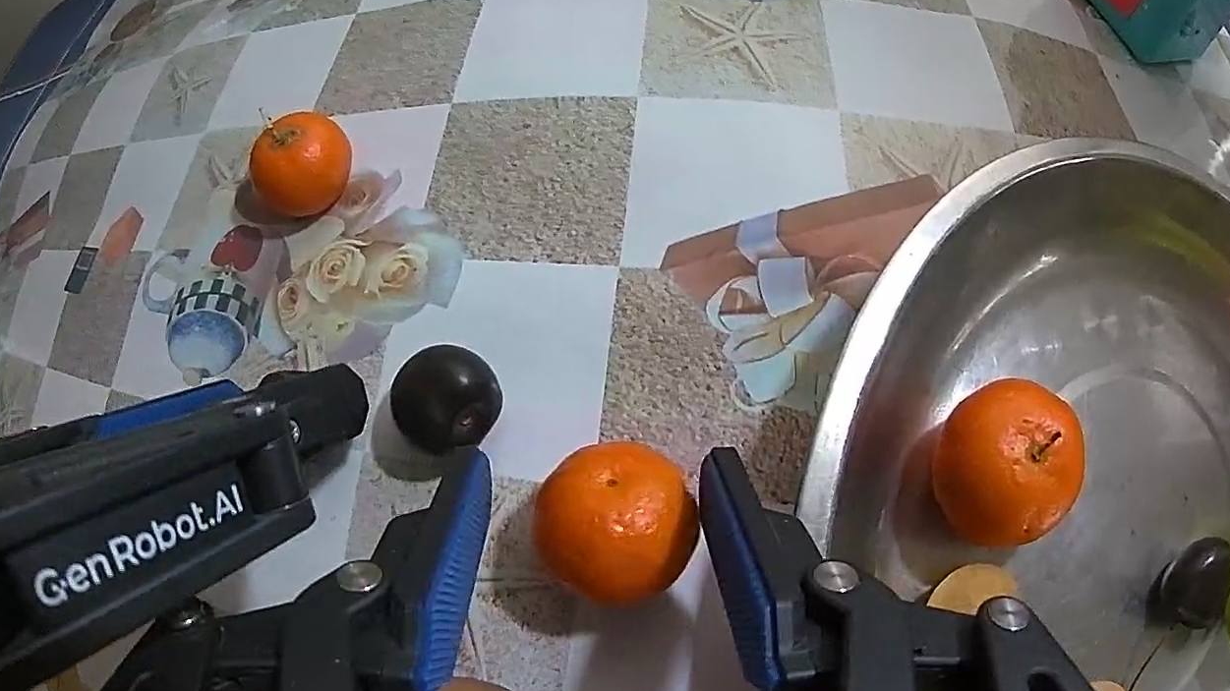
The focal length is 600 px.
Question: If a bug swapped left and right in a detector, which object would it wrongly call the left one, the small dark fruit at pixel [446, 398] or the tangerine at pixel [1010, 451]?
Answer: The tangerine

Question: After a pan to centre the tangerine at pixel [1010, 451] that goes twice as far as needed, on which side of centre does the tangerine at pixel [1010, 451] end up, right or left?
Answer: Left

